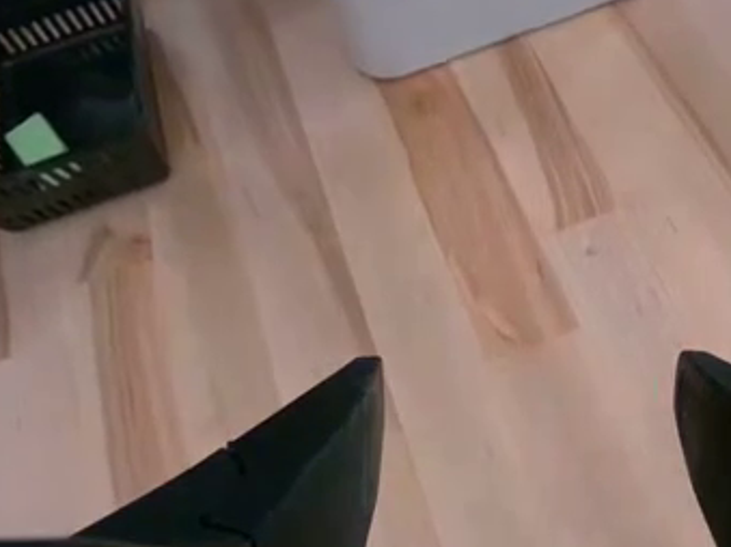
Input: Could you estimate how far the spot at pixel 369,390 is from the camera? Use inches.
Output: Maybe 3.7 inches.
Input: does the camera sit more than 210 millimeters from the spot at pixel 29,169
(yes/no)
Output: yes
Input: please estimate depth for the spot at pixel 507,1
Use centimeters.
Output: Roughly 34.9 centimeters from the viewpoint.
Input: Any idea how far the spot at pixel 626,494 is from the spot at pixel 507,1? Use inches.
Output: approx 9.5 inches
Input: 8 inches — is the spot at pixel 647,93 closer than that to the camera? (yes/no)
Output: no
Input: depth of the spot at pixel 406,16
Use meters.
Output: I'd estimate 0.341 meters.
